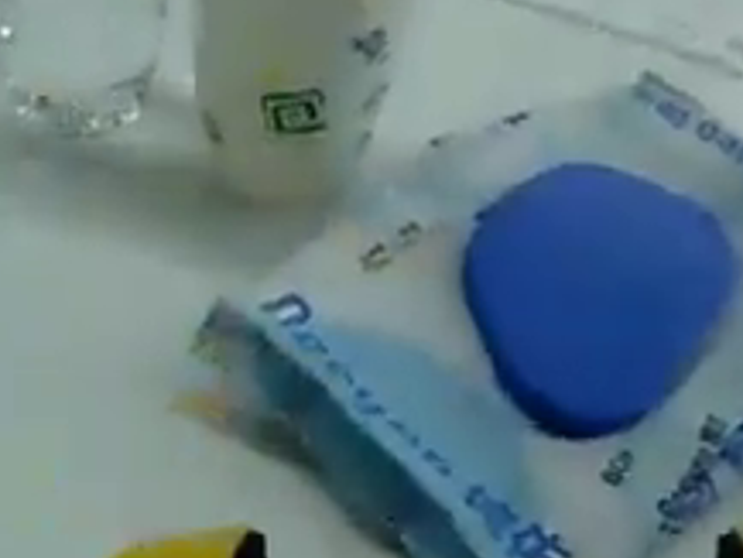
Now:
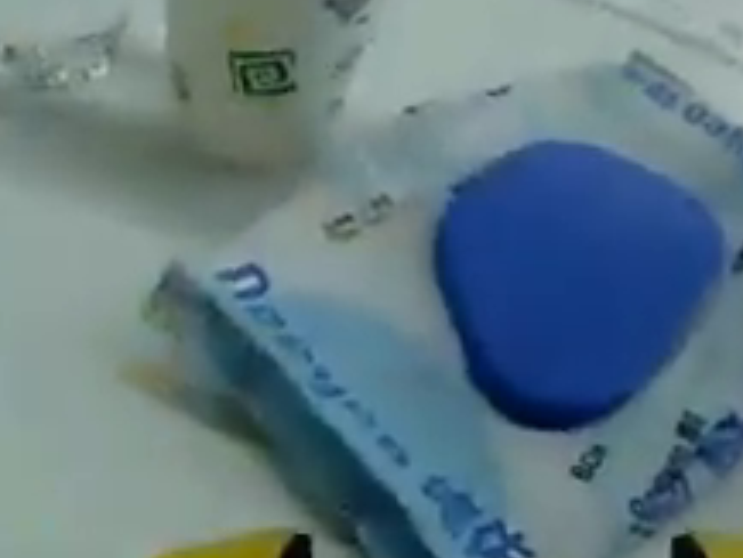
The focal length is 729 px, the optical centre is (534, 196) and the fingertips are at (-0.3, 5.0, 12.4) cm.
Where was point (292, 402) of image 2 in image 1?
[340, 422]
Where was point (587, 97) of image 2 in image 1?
[601, 119]
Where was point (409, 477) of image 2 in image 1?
[452, 488]
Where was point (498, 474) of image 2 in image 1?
[533, 482]
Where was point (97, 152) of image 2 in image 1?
[136, 195]
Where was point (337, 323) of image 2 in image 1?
[375, 347]
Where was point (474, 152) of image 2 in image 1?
[495, 180]
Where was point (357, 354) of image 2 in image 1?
[396, 375]
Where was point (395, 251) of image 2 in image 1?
[425, 277]
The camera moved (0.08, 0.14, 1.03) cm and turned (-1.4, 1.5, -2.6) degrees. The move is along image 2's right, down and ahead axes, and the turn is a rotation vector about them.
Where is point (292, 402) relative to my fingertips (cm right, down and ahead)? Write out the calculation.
In image 1: (340, 422)
Lens distortion: too large to triangulate
Estimated depth ≈ 14.6 cm
Right of the camera ≈ -5.2 cm
Down from the camera ≈ 4.4 cm
Offset = (right, down, depth) - fingertips = (-5.2, 4.4, 14.6) - (-0.3, 5.0, 12.4) = (-4.9, -0.6, 2.2) cm
If I closed now, would that point be between the fingertips? no
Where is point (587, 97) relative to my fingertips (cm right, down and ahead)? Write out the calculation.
In image 1: (601, 119)
Lens distortion: small
With the camera's turn undone = (601, 119) rotated by (1.4, -1.5, 2.6) degrees = (586, 104)
Shift in y = 104 - 97 = 7 px, too small to triangulate
Estimated depth ≈ 25.1 cm
Right of the camera = (x - centre x) · depth / focal length = (587 - 534) · 25.1 / 729 = 1.8 cm
Down from the camera = (y - centre y) · depth / focal length = (97 - 196) · 25.1 / 729 = -3.4 cm
Offset = (right, down, depth) - fingertips = (1.8, -3.4, 25.1) - (-0.3, 5.0, 12.4) = (2.1, -8.4, 12.7) cm
If I closed now, would that point be between the fingertips? no
